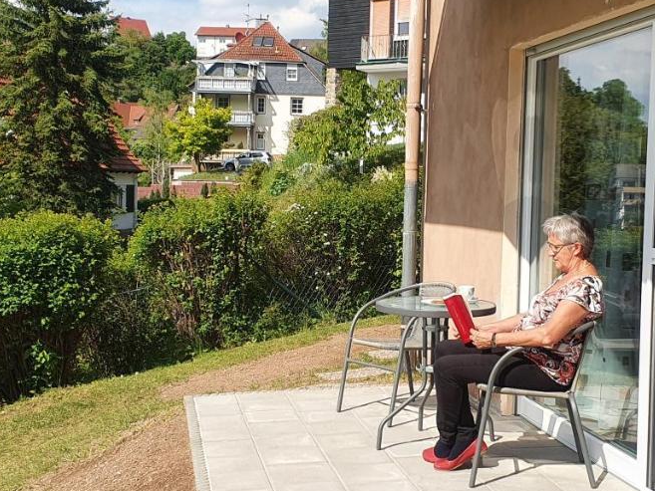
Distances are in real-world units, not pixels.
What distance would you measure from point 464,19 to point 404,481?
3.74 m

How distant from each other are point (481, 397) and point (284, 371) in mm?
3819

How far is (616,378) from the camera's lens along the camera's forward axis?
15.7 ft

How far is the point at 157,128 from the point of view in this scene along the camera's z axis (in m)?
58.0

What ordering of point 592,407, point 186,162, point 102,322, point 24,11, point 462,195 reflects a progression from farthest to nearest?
point 186,162 > point 24,11 > point 102,322 > point 462,195 > point 592,407

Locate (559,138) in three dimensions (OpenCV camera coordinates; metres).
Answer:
(1.46, -0.67, 5.47)

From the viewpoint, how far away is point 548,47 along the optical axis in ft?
17.9

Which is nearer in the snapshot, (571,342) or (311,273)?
(571,342)

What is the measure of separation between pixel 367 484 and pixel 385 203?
8.11m

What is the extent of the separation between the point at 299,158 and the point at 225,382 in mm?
22549

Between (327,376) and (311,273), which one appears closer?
(327,376)

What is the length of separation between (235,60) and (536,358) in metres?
72.4

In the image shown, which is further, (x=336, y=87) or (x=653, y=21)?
(x=336, y=87)

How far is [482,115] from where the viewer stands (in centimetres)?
647

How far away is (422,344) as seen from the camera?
6.05 m

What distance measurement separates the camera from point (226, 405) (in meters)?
6.58

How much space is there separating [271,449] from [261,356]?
14.9 feet

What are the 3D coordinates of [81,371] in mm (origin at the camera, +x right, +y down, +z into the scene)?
(-2908, 1495, 10629)

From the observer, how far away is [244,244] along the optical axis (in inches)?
453

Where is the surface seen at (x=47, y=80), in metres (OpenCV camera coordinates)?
(-8.50, -5.04, 27.06)

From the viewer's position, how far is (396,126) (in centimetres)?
2380

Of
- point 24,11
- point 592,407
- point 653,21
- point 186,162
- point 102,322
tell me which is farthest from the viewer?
point 186,162

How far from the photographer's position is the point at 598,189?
4.94 m
